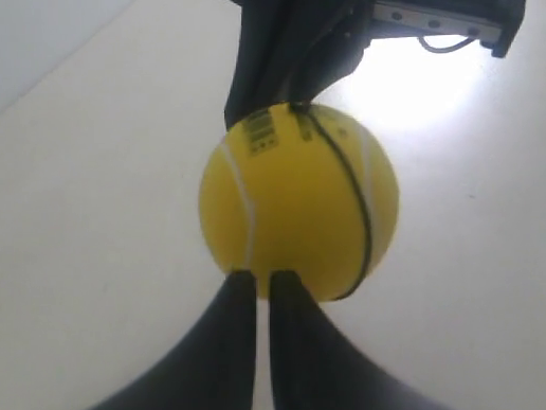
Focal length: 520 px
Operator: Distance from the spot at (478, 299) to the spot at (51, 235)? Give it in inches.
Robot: 9.9 inches
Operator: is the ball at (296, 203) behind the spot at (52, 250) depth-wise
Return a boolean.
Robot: false
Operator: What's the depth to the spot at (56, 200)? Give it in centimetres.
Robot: 34.4 centimetres
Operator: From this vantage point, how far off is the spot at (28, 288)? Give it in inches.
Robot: 11.3 inches
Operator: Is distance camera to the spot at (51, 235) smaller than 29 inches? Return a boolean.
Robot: true
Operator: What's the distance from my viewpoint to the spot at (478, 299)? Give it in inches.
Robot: 11.2 inches
